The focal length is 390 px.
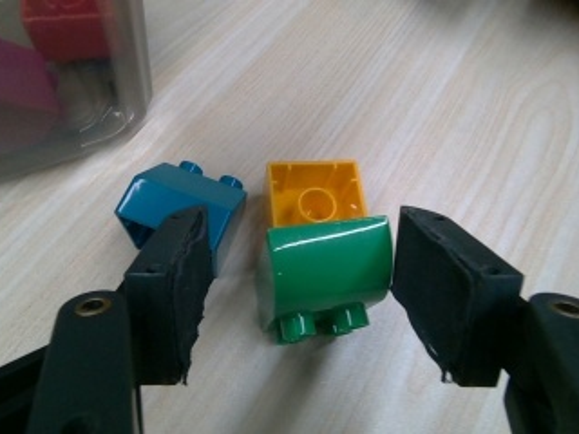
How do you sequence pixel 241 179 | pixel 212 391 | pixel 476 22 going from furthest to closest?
1. pixel 476 22
2. pixel 241 179
3. pixel 212 391

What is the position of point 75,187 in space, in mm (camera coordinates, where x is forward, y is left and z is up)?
(145, 82, 11)

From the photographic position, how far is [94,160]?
0.15 metres

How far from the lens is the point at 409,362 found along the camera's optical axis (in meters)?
0.14

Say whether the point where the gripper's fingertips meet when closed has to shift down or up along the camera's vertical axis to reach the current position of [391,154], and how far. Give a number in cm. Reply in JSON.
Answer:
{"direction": "up", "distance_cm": 3.4}

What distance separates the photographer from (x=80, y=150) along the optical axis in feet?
0.48

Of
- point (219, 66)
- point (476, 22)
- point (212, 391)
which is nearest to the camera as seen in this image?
point (212, 391)

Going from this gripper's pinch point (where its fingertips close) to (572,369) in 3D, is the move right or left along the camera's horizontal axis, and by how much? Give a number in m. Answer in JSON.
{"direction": "right", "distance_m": 0.035}

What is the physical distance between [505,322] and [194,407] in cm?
9.4

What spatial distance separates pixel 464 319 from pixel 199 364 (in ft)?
0.28

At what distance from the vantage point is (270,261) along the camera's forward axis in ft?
0.33

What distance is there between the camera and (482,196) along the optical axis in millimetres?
170

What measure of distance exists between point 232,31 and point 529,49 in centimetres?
15.6

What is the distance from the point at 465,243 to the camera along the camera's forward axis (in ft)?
0.27

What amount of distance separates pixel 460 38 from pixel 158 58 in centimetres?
15.4

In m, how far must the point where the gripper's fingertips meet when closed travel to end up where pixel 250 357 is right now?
0.05

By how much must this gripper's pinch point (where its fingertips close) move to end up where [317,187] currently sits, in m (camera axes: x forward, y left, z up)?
(0.024, -0.006, 0.018)

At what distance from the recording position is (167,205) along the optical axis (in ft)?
0.38

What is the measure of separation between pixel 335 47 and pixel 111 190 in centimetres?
12.5

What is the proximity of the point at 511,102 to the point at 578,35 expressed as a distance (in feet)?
0.24

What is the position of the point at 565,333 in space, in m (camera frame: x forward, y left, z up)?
(0.063, -0.043, -0.018)

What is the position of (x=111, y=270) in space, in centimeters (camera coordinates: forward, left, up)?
(13.5, 6.3, -1.9)

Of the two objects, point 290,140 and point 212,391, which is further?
point 290,140

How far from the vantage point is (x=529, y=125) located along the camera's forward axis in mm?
191

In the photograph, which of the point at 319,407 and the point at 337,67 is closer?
the point at 319,407

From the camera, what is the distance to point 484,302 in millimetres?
71

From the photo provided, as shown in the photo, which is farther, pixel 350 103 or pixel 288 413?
pixel 350 103
